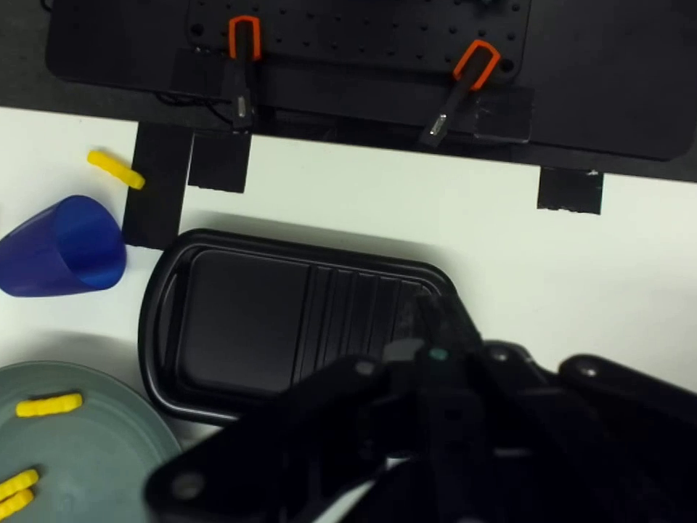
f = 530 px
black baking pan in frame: 1.
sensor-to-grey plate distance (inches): 18
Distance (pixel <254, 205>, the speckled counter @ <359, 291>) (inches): No speckled counter in this image.
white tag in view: 0.
